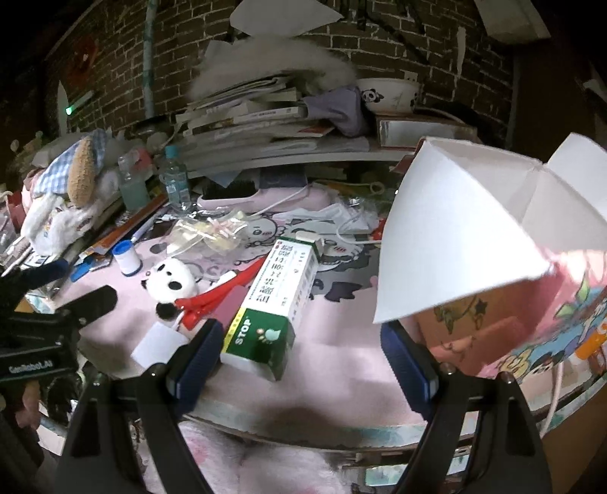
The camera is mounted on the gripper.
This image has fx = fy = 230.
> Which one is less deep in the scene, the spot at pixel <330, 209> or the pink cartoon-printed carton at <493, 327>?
the pink cartoon-printed carton at <493, 327>
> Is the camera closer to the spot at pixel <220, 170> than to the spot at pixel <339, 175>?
yes
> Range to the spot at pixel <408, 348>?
roughly 82 millimeters
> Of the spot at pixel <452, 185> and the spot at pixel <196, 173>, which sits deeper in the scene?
the spot at pixel <196, 173>
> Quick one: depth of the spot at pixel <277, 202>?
roughly 306 millimeters
